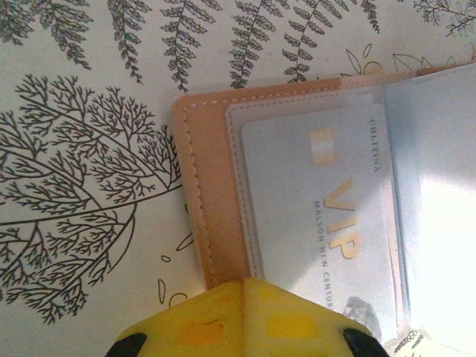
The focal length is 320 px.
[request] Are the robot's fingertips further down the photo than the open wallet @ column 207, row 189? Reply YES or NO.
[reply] YES
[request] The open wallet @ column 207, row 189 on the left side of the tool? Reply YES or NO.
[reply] YES
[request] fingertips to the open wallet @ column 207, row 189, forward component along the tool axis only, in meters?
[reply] ~0.008 meters
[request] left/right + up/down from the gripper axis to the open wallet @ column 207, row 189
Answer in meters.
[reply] left 0.010 meters, up 0.032 meters
